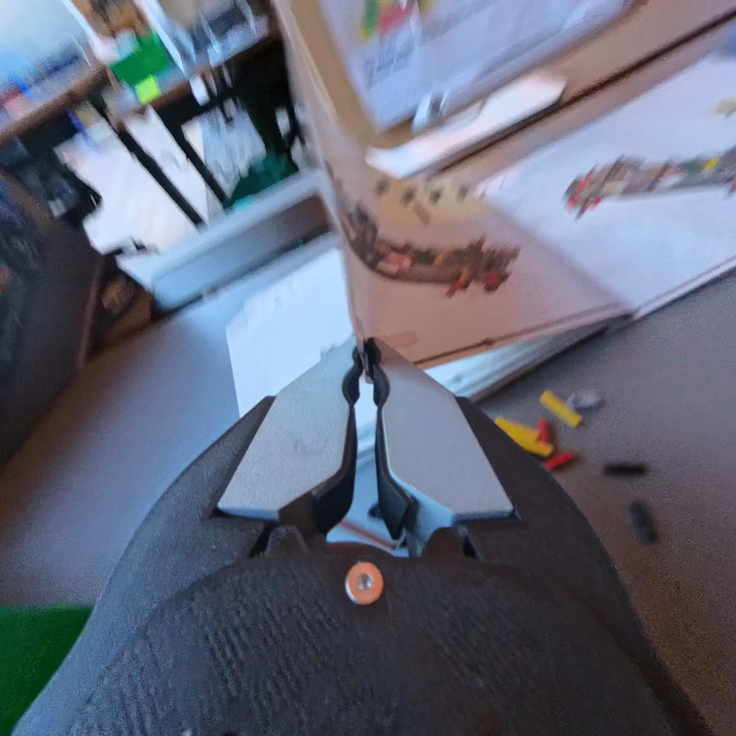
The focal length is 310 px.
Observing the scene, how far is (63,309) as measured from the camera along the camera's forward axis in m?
0.338

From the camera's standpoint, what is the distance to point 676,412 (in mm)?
161

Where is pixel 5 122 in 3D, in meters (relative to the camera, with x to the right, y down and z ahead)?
(-1.197, -0.811, 1.020)

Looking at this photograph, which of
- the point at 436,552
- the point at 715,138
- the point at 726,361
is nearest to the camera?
the point at 436,552

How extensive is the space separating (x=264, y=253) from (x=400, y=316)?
230mm

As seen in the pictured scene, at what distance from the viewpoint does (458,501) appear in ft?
0.217

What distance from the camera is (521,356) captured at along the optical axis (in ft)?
0.602

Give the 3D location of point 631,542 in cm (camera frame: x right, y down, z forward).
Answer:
(12.0, 7.9, 14.0)

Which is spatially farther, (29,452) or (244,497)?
(29,452)

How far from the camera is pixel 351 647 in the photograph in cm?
4.3

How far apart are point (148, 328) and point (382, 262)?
11.97 inches

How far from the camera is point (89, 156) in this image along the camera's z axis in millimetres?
3674

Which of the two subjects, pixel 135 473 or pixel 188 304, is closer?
pixel 135 473

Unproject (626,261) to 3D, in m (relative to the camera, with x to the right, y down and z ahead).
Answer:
(0.176, -0.072, 0.209)

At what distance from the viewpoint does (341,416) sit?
88 millimetres

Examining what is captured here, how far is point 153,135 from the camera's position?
326.4 cm

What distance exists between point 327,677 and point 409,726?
0.011 meters

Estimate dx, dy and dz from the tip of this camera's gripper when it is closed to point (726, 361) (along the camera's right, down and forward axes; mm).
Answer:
(192, 12, 12)

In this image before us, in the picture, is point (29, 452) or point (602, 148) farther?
point (29, 452)

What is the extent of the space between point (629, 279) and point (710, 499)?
13.4cm

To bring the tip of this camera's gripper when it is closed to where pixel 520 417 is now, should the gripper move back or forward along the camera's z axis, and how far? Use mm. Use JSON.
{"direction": "forward", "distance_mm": 31}

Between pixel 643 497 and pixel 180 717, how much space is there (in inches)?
7.48

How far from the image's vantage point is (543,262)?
0.223 meters

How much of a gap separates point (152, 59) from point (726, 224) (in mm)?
1795

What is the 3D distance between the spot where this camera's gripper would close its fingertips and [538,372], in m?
0.116

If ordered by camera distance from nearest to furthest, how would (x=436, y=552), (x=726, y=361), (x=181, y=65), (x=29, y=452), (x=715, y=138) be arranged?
(x=436, y=552) < (x=726, y=361) < (x=715, y=138) < (x=29, y=452) < (x=181, y=65)

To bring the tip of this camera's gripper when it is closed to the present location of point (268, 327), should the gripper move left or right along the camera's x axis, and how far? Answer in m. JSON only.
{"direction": "left", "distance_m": 0.092}
